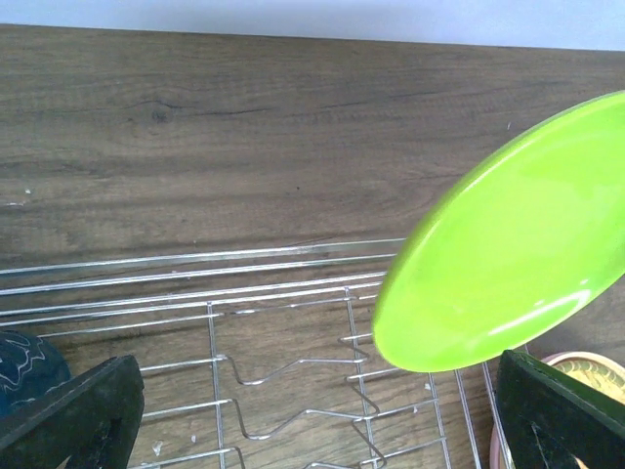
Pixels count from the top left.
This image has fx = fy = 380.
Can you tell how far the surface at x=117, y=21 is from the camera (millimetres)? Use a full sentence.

The camera sees the surface at x=117, y=21 at a depth of 343mm.

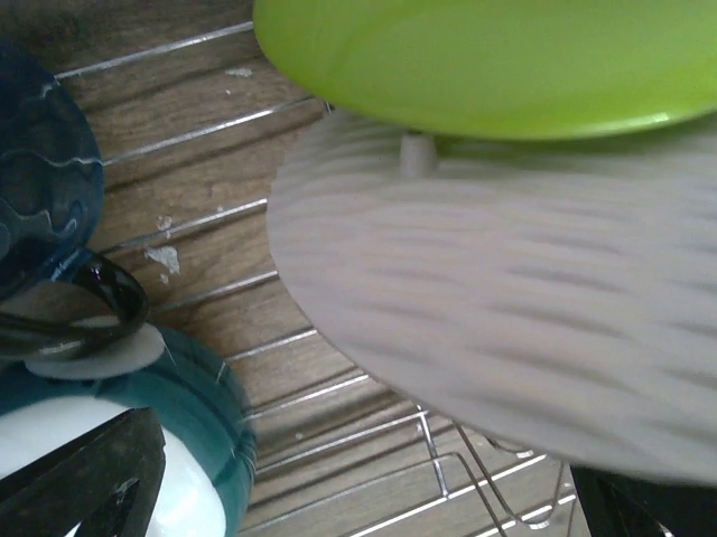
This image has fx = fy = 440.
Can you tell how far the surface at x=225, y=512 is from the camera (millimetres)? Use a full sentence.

The camera sees the surface at x=225, y=512 at a depth of 152mm.

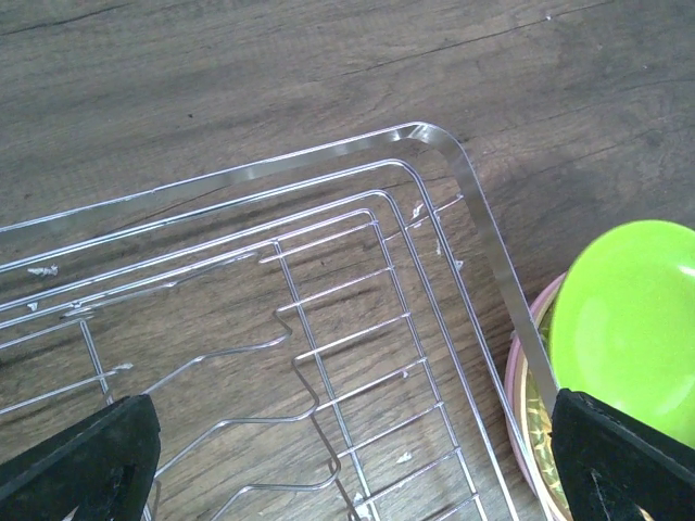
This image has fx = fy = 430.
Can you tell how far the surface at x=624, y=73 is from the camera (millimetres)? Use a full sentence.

The camera sees the surface at x=624, y=73 at a depth of 375mm.

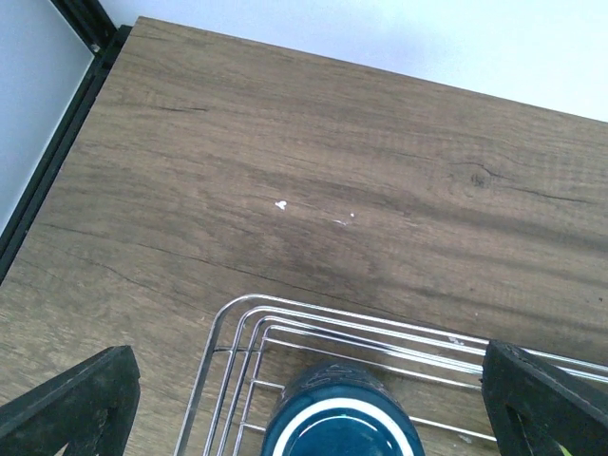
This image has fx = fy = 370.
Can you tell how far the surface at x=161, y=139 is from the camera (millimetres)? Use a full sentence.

The camera sees the surface at x=161, y=139 at a depth of 355mm.

